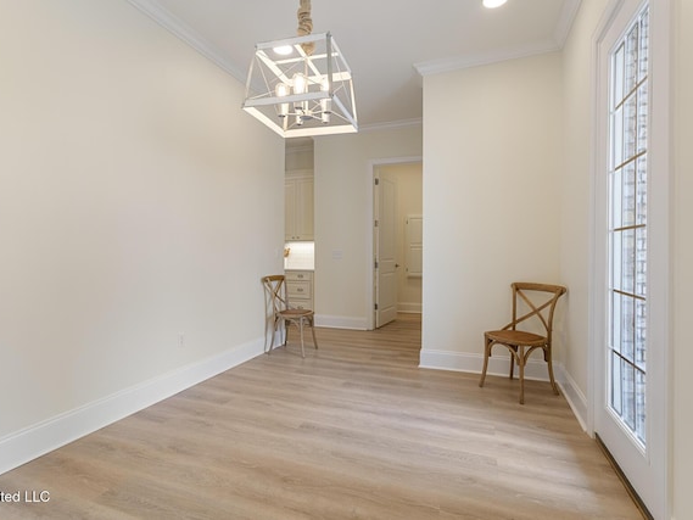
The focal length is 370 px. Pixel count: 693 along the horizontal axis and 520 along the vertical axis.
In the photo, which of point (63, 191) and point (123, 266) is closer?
point (63, 191)

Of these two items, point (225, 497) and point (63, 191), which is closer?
point (225, 497)

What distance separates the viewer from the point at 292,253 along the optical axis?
6.78m

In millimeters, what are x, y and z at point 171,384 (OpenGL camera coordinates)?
(-1443, -1018, -3004)

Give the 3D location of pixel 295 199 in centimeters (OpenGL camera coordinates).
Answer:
(-90, 105, -642)

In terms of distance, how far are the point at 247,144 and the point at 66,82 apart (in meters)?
1.93

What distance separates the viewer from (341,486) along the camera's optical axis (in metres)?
1.85

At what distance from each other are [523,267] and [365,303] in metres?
2.64

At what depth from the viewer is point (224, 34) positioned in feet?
10.5

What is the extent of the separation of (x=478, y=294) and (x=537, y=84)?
1.99 meters

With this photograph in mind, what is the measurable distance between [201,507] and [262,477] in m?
0.32

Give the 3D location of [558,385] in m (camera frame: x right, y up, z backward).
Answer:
(1.82, -1.08, -3.29)

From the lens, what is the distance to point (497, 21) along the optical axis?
307 cm

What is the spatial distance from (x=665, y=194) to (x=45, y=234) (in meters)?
3.07

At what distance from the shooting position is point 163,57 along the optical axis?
2.92 metres

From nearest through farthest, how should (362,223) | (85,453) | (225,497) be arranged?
1. (225,497)
2. (85,453)
3. (362,223)

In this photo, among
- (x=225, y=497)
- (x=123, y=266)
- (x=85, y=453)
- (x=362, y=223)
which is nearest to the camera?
(x=225, y=497)

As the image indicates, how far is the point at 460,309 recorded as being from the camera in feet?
12.3

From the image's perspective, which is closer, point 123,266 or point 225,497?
point 225,497

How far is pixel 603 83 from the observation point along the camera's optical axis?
2.33m

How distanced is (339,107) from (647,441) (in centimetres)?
218

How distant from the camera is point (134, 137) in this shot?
2.68m

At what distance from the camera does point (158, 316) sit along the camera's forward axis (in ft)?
9.55
